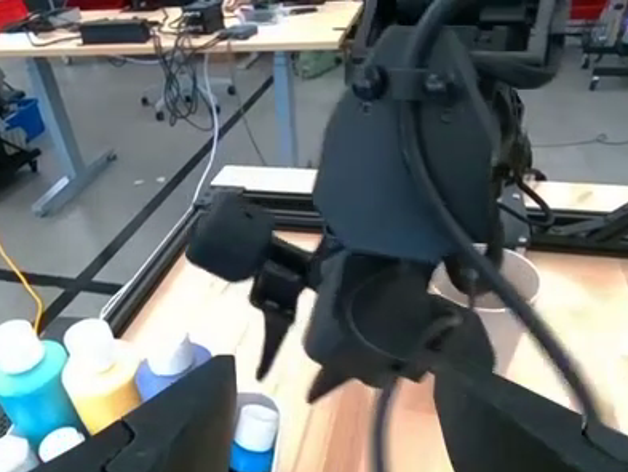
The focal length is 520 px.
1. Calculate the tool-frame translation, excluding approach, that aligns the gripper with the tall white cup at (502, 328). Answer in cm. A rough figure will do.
14 centimeters right, 10 centimeters down
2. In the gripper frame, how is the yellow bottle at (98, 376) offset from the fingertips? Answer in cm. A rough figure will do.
13 centimeters left, 10 centimeters down, 18 centimeters forward
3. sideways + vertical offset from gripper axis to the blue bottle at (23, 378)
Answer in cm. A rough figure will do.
18 centimeters left, 10 centimeters down
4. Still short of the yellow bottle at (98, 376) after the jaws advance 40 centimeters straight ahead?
No
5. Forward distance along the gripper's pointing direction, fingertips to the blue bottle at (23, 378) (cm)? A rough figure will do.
18 centimeters
